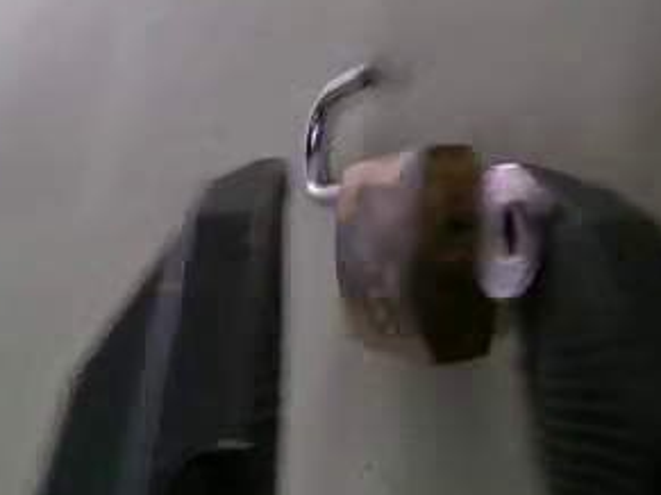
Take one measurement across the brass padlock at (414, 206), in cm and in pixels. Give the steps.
Real size ~ 2.2 cm
Edge pixels: (348, 306), (455, 146)
Size in pixels = sqrt((455 - 348)**2 + (306 - 146)**2) = 192 px
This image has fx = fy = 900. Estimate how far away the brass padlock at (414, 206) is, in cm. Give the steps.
Distance = focal length * real size / size in pixels = 900 * 2.2 / 192 = 10.3 cm
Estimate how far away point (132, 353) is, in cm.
7.0
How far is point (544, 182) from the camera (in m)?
0.089
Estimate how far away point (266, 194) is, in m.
0.096
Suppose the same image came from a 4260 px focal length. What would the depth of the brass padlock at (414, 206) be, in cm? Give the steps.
Distance = focal length * real size / size in pixels = 4260 * 2.2 / 192 = 48.8 cm
